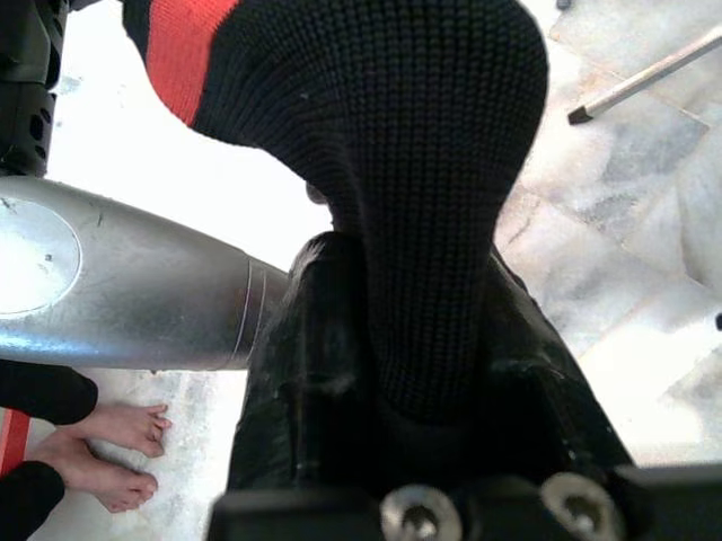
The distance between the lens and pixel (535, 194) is 0.868 m.
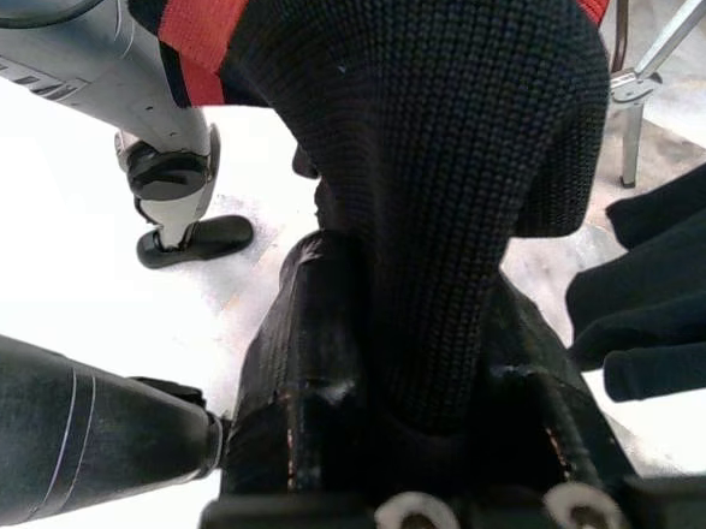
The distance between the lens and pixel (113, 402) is 0.255 m.
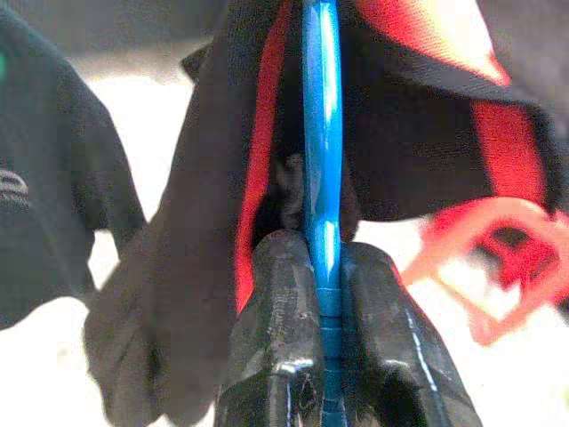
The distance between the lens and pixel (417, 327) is 0.061 m.
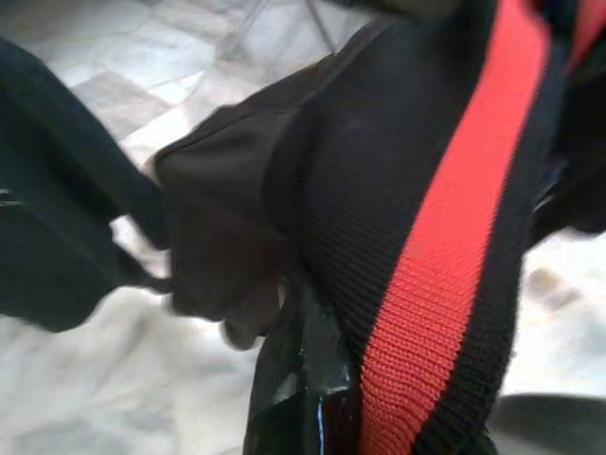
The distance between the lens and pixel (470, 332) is 0.060 m.
